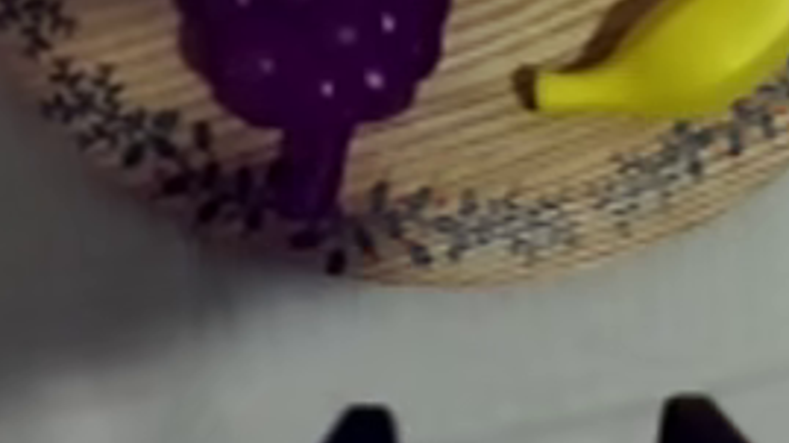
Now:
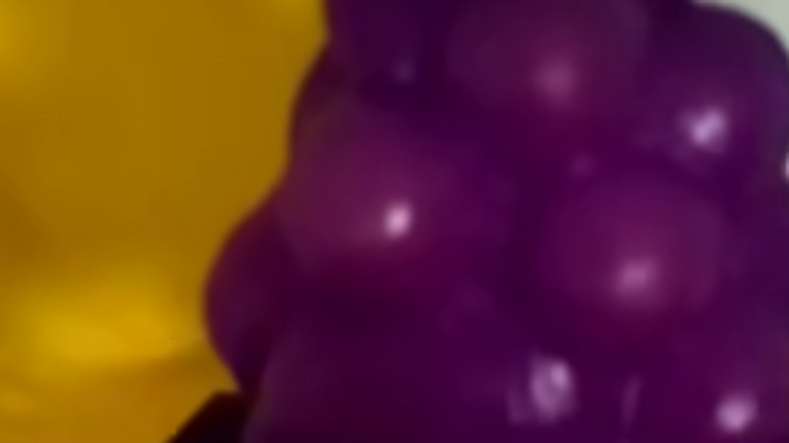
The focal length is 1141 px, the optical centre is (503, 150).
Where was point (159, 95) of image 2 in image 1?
out of view
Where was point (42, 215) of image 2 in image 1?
out of view
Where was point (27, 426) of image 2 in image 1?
out of view
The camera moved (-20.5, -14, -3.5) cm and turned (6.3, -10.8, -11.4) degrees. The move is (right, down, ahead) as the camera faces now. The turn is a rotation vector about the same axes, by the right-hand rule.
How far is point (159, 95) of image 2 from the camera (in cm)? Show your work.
In image 1: out of view, so can't triangulate
Depth by eye: about 35.5 cm
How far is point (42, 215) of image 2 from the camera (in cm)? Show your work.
In image 1: out of view, so can't triangulate
Depth by eye: about 34.7 cm
